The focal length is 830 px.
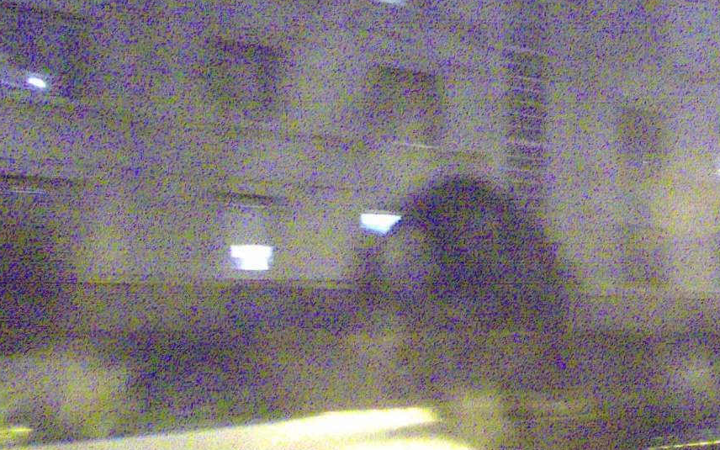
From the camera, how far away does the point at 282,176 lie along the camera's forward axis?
721 inches

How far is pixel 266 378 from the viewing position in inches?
184

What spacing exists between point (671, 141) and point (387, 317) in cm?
1250

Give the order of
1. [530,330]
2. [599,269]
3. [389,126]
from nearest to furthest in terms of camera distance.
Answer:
[530,330] < [389,126] < [599,269]

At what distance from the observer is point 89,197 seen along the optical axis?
56.3 feet

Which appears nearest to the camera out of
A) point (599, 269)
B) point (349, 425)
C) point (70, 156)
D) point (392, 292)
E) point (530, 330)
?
point (349, 425)

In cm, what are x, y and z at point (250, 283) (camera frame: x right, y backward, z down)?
(-218, -1782, 119)

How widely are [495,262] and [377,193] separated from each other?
6431 millimetres

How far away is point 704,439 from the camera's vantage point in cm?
571

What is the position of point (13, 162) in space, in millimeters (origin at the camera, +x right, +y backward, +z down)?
(-6084, -16768, -1012)

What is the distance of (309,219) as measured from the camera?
18417 mm

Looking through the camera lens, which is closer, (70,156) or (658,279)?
(70,156)

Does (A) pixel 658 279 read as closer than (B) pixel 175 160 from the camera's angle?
No

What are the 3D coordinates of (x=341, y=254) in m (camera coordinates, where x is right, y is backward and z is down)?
(-0.33, -18.57, 0.63)

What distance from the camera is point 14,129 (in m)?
16.9

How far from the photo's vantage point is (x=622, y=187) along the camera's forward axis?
21.3m

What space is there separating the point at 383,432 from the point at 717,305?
19.9m

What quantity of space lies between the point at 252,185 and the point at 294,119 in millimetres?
1673

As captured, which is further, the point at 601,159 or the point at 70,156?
the point at 601,159

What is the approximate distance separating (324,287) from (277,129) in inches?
133

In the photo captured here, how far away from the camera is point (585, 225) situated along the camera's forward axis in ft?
67.9

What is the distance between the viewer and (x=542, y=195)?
20.8 m

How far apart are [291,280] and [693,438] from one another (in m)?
12.9
